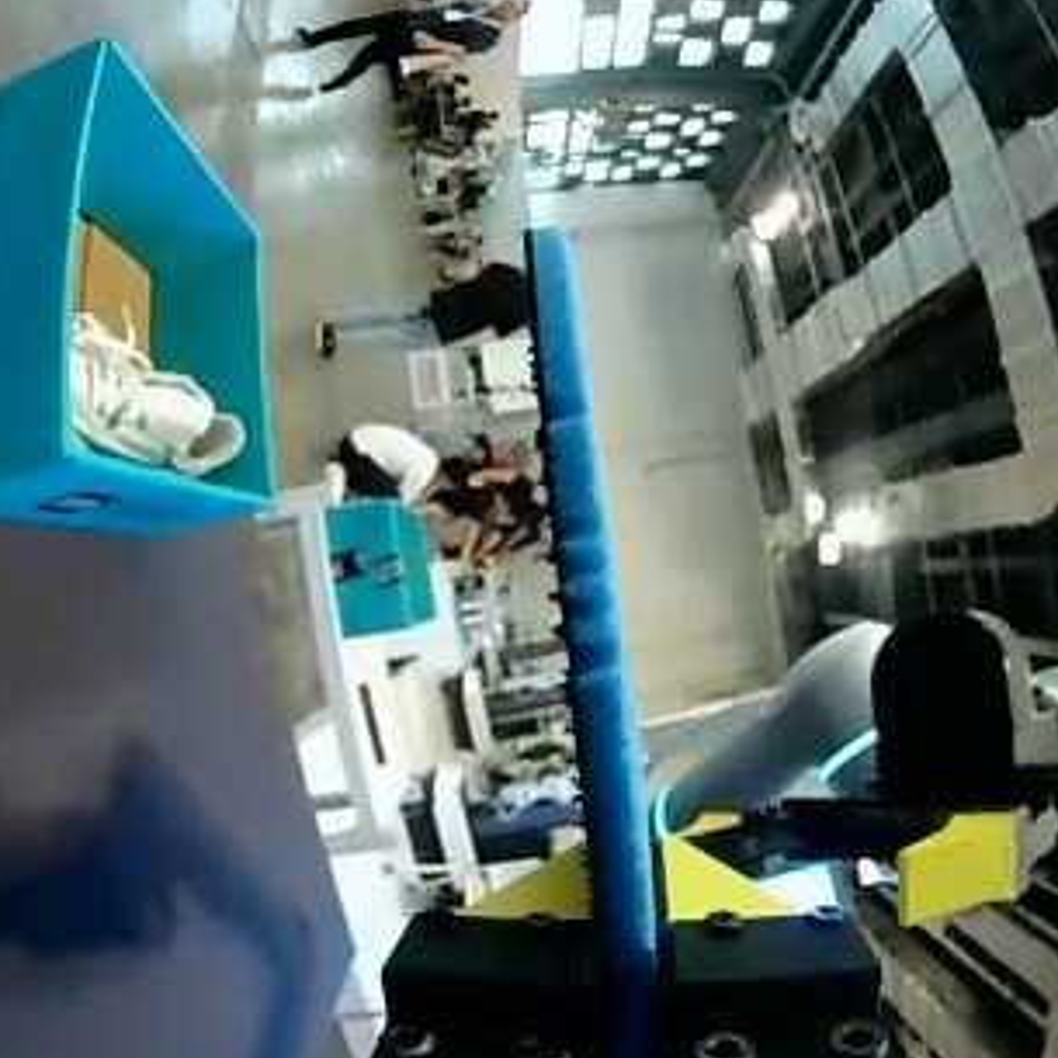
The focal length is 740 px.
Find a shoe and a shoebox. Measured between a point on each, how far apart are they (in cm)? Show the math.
Shoe: at (137, 411), depth ~ 44.0 cm
Shoebox: at (376, 539), depth ~ 149.1 cm
Difference in the image plane ~ 20.5 cm
Depth difference = 149.1 - 44.0 = 105.1 cm
Straight-line distance = sqrt(difference in the image plane**2 + depth difference**2) = sqrt(20.5**2 + 105.1**2) = 107.1 cm
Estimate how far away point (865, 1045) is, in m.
0.072
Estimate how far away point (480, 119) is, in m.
7.716
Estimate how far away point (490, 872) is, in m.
3.484
